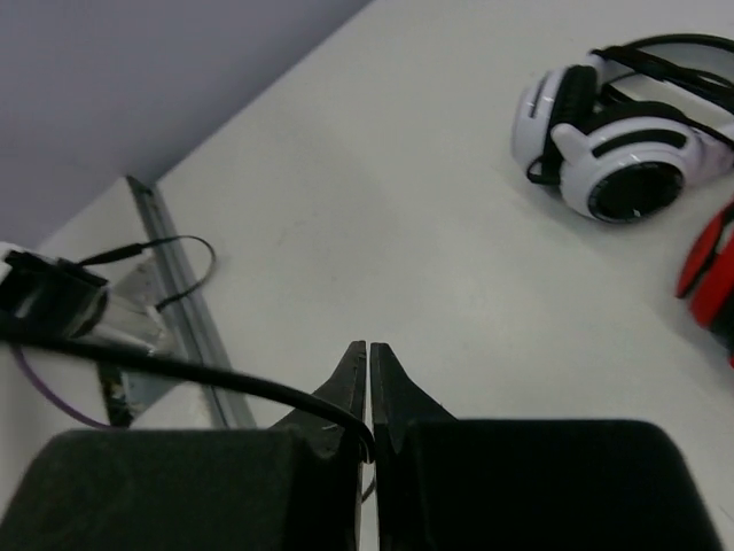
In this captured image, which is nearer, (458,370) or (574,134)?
(574,134)

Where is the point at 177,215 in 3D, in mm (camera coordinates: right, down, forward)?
(-273, -89, 627)

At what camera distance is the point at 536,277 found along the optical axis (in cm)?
39.4

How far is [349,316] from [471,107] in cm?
26.9

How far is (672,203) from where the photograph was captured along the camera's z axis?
34.0cm

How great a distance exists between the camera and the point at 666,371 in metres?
0.326

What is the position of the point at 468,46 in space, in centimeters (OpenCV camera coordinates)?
(11.6, -28.1, 54.2)

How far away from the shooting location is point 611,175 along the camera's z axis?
32.3cm

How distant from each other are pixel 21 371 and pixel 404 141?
597 millimetres

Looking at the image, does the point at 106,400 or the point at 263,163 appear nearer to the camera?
the point at 106,400

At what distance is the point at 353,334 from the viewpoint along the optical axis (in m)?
0.441

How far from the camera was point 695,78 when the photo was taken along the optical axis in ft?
1.139

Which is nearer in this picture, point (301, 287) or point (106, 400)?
point (301, 287)

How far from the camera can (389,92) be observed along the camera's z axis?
561mm

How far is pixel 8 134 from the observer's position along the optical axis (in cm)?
58.6

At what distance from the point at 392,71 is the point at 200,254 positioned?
339 mm

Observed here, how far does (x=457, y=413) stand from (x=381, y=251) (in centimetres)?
17.9
